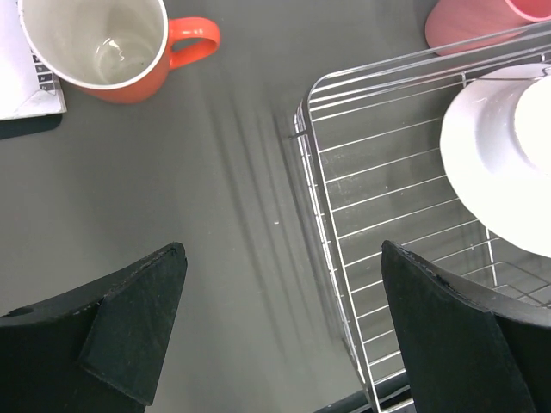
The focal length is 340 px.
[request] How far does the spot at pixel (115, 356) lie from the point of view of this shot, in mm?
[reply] Approx. 89 millimetres.
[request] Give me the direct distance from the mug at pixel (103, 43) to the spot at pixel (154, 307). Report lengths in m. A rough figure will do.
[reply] Approx. 0.27 metres.
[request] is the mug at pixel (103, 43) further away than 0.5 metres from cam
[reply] No.
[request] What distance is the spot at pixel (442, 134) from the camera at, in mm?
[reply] Approx. 332 millimetres.
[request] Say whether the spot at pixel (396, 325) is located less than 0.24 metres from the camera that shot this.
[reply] Yes.
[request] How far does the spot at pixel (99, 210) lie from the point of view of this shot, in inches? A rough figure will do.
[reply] Approx. 12 inches.
